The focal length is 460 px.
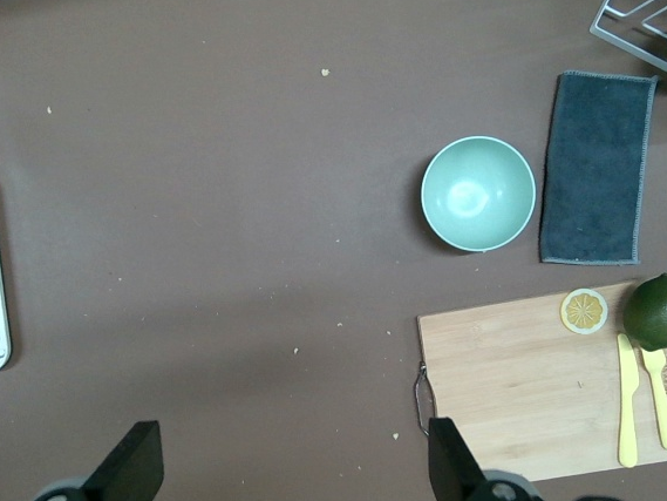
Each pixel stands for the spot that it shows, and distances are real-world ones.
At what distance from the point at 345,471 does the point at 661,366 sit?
0.427 m

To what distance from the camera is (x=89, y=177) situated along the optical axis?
22.88 inches

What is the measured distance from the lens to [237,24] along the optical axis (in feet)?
1.893

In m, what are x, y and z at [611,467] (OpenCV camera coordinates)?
(0.360, 0.281, 0.581)

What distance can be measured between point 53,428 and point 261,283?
343mm

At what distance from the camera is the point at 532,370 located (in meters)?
0.577

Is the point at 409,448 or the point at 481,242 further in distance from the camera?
the point at 409,448

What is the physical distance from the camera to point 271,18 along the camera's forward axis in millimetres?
577

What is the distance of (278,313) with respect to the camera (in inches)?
23.10

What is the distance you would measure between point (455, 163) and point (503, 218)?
0.292 feet

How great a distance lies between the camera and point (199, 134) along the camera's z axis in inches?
22.86

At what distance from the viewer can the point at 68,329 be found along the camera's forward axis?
58.6cm

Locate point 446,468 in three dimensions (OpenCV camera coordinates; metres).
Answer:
(0.031, 0.061, 0.125)

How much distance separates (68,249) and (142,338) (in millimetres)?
151

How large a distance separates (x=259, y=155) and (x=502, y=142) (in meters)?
0.295

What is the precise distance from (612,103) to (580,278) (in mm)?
223

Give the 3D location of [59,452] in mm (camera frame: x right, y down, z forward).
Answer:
(-368, 270, 590)

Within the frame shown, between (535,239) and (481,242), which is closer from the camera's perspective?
(481,242)

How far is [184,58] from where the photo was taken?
578 millimetres

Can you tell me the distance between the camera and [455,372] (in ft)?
1.892
